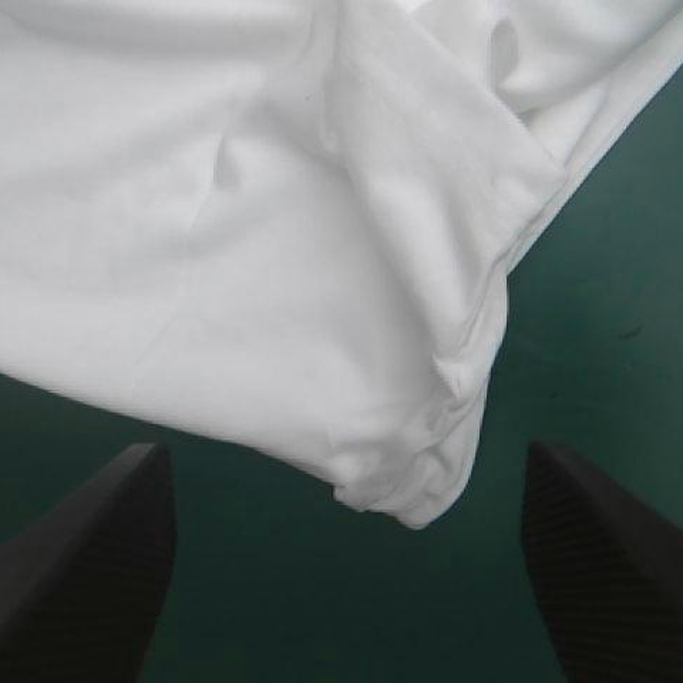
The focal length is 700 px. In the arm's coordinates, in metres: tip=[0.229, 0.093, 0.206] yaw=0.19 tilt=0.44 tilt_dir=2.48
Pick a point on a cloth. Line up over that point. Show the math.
Cloth: pixel (241, 221)
Going straight down, the gripper lands at: (431, 406)
Offset right in the picture ≈ -0.078 m
Offset up in the picture ≈ 0.060 m
Picture right, in the arm's axes = (cos(yaw), sin(yaw)) = (cos(0.19), sin(0.19)) = (0.982, 0.189)
Picture up, in the arm's axes = (-sin(yaw), cos(yaw)) = (-0.189, 0.982)
Move = offset right * picture right + offset up * picture up = -0.078 * (0.982, 0.189) + 0.060 * (-0.189, 0.982) = (-0.088, 0.044) m
Goal = tip + move = (0.229, 0.093) + (-0.088, 0.044) = (0.141, 0.137) m
Length of the move = sqrt((-0.088)^2 + 0.044^2) = 0.098 m
Already lined up (within 0.02 m)? 0.098 >= 0.02, so no
